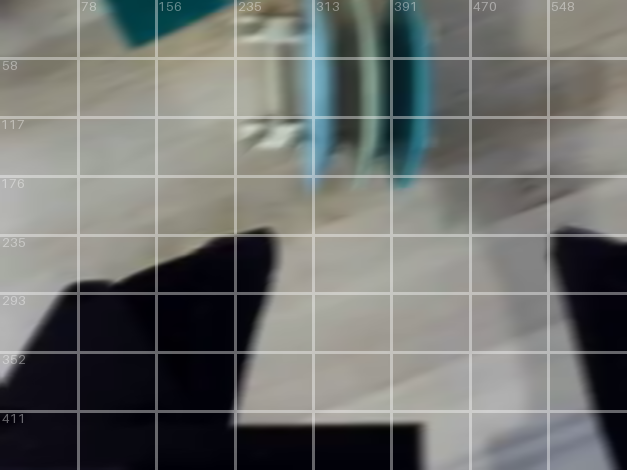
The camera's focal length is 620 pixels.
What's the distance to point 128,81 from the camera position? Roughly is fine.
42 cm.

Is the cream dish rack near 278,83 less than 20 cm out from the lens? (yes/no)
No.

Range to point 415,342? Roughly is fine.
46 cm.

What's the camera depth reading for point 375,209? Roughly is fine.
43 cm.

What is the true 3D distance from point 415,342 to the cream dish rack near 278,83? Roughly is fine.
21 cm.

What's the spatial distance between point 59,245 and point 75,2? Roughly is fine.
17 cm.

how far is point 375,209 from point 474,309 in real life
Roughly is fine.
11 cm.

